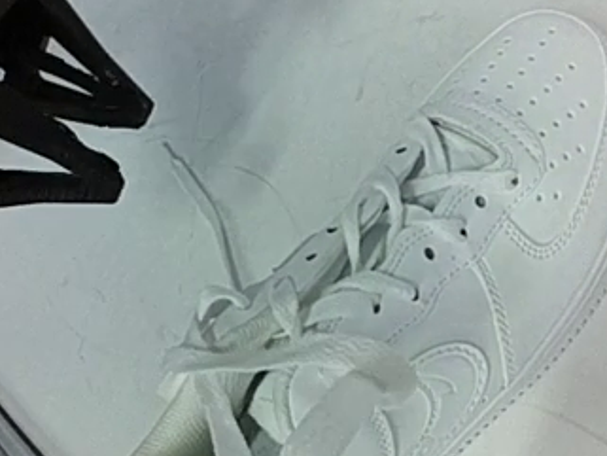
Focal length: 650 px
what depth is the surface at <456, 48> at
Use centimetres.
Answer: Approx. 31.3 centimetres.
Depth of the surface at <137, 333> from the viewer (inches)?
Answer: Approx. 14.0 inches.
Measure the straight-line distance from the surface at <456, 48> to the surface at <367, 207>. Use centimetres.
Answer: Approx. 14.5 centimetres.
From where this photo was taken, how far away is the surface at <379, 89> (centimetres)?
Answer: Approx. 32.8 centimetres.
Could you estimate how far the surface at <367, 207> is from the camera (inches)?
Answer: Approx. 8.2 inches.
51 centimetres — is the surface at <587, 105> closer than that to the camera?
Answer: Yes.
